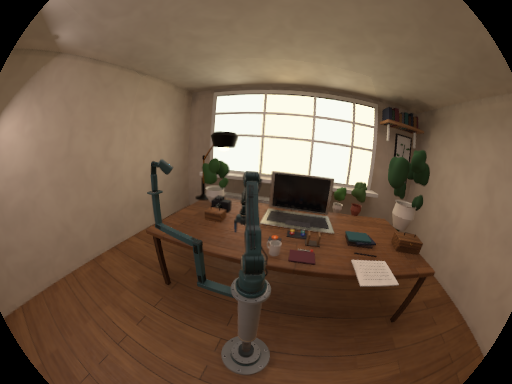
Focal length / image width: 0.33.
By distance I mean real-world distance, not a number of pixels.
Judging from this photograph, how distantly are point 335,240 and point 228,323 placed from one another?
1.267 metres

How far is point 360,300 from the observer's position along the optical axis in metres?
1.426

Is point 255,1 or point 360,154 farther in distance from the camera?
point 360,154

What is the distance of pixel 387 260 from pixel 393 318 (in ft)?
2.662

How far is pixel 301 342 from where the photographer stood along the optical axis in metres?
1.029

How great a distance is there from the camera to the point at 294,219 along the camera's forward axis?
179.8 centimetres

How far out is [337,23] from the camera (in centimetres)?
86.6

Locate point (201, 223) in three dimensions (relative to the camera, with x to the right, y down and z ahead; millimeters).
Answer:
(-543, 314, 1617)

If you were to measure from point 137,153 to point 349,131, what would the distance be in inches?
148.35

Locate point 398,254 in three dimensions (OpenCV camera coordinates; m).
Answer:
(1.322, 0.580, 1.112)

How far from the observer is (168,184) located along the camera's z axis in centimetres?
325.0

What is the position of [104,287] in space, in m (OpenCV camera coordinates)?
(-1.763, 1.111, 1.188)

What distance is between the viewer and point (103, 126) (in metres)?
1.565

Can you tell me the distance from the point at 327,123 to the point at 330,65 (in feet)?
3.862

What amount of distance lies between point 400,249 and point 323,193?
3.612ft

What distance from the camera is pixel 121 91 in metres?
1.668

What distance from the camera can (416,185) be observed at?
2.428 m

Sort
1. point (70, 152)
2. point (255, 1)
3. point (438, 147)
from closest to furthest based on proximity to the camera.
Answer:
point (255, 1), point (70, 152), point (438, 147)

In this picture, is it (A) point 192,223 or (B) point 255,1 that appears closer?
(B) point 255,1

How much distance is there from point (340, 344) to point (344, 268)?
2.665ft

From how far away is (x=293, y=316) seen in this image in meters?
1.332

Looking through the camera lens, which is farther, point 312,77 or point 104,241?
point 312,77

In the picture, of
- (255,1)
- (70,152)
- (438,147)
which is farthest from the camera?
(438,147)
